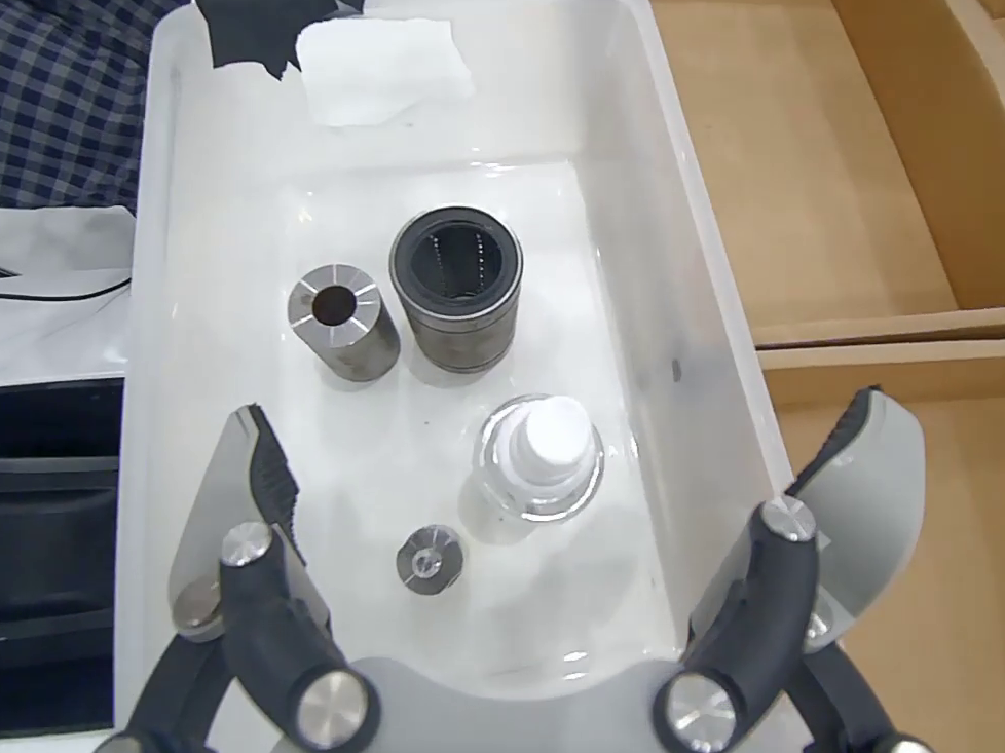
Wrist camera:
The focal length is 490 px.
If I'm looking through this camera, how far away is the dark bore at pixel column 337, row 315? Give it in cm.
21.1 centimetres from the camera.
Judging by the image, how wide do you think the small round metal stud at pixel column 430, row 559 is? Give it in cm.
That'd be about 2.5 centimetres.
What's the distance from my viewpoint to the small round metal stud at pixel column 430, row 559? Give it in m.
Depth: 0.180 metres.
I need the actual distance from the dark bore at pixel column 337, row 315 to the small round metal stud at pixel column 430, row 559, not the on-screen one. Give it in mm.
approx 109 millimetres
